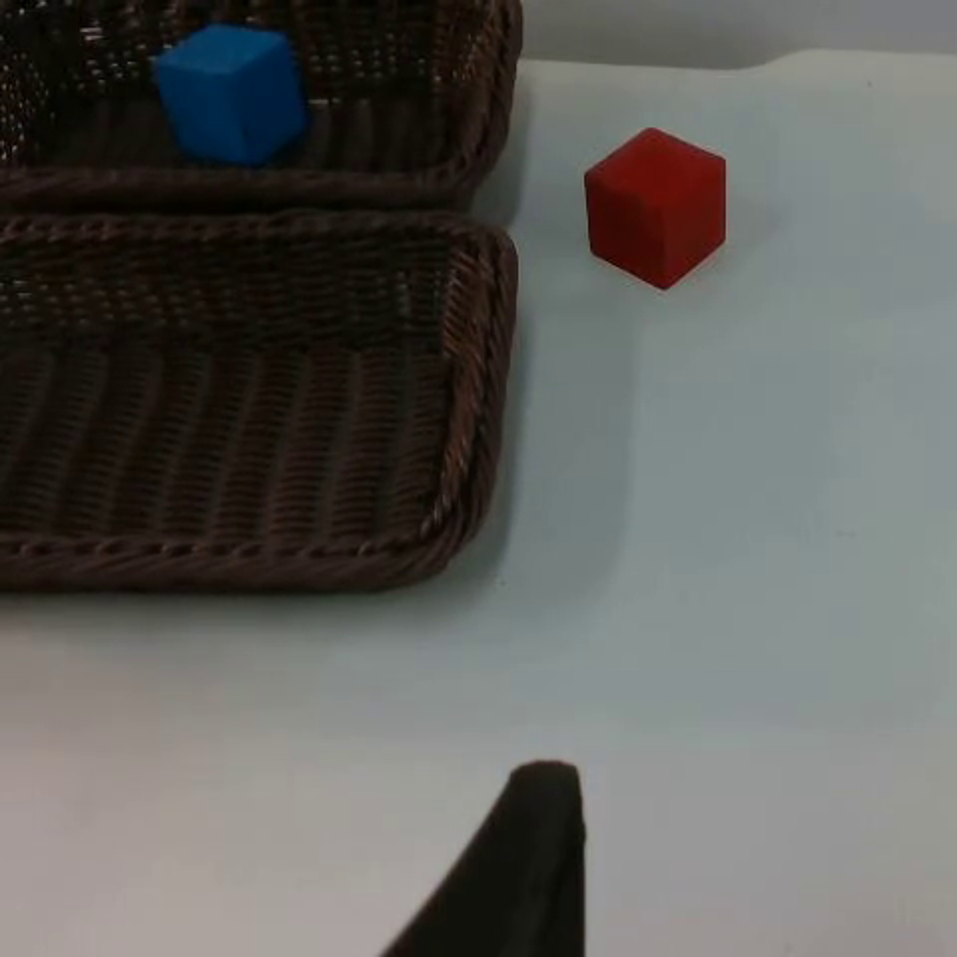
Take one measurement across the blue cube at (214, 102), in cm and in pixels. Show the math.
True span ≈ 6.8 cm
Edge pixels: (170, 118), (296, 73)
Apparent span = sqrt((296 - 170)^2 + (118 - 73)^2) = 134 px
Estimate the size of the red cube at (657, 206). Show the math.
True span ≈ 7.6 cm
Edge pixels: (589, 172), (723, 239)
Apparent span = sqrt((723 - 589)^2 + (239 - 172)^2) = 150 px
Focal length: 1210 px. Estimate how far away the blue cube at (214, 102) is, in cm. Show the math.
Distance from the camera = focal length * true span / apparent span = 1210 * 6.8 / 134 = 61.4 cm
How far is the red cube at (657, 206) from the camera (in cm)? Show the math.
Distance from the camera = focal length * true span / apparent span = 1210 * 7.6 / 150 = 61.3 cm
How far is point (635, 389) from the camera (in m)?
0.550
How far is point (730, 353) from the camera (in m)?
0.563
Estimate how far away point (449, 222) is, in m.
0.524
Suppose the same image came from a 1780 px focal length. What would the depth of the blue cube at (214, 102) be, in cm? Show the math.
Distance from the camera = focal length * true span / apparent span = 1780 * 6.8 / 134 = 90.3 cm
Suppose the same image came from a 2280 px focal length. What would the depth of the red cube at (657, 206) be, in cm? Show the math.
Distance from the camera = focal length * true span / apparent span = 2280 * 7.6 / 150 = 115.5 cm
